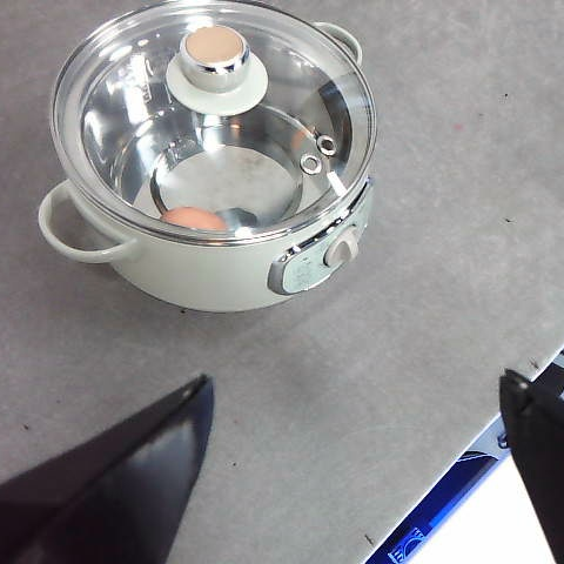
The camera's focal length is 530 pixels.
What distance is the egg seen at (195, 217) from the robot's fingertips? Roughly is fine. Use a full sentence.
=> The egg seen at (195, 217) sits 32 centimetres from the gripper's fingertips.
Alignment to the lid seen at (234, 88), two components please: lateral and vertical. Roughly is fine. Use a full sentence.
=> To aim the arm at the lid seen at (234, 88), jog it 8 centimetres to the left and 7 centimetres up.
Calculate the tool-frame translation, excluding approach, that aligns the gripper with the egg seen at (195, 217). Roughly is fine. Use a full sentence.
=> It's 13 centimetres to the left and 3 centimetres down in the gripper's frame.
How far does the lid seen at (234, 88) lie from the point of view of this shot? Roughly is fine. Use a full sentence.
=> The camera sees the lid seen at (234, 88) at a depth of 37 centimetres.
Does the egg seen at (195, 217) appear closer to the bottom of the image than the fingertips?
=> No.
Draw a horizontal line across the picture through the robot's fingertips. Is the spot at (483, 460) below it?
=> Yes.
